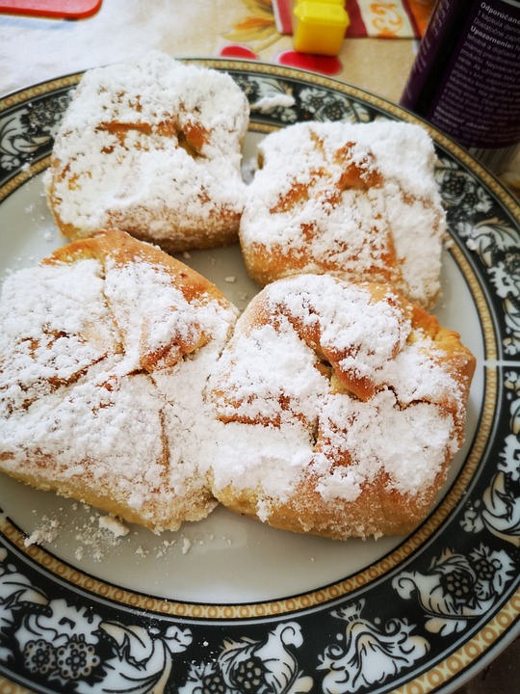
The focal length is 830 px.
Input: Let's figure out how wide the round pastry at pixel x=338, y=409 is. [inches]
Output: Close to 3.1 in.
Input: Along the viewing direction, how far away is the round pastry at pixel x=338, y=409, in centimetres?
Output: Estimated at 25.1 cm.
